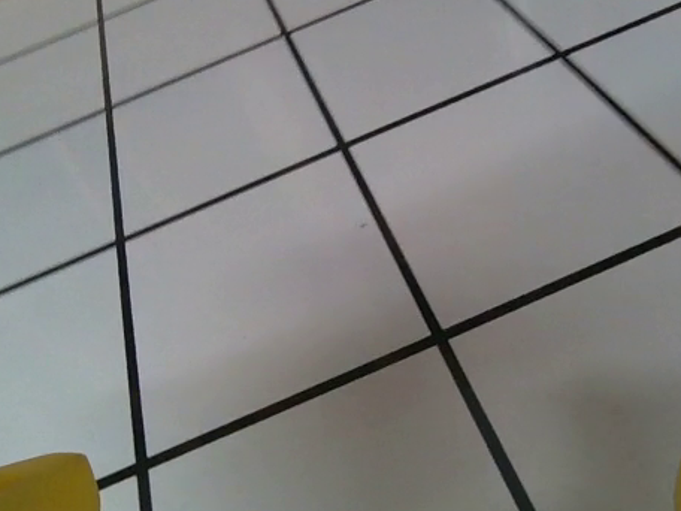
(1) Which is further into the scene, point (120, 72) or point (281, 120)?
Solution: point (120, 72)
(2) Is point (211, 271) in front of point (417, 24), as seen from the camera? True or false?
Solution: true
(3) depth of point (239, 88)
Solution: 0.291 metres
